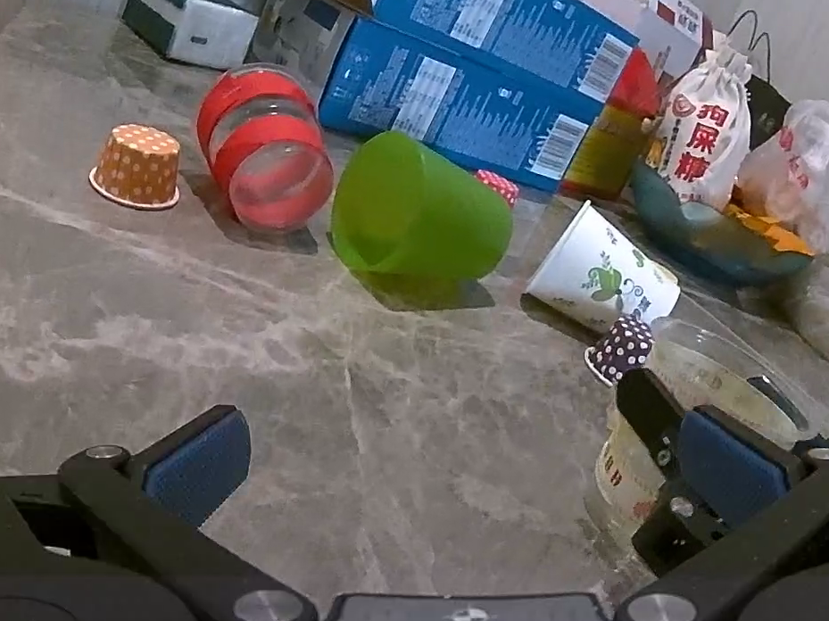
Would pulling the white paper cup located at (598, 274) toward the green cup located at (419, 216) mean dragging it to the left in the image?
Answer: yes
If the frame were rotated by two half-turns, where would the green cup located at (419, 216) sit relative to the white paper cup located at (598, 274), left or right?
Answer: left
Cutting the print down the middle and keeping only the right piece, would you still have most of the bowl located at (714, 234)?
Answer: yes
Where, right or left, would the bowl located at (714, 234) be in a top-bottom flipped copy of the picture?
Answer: right
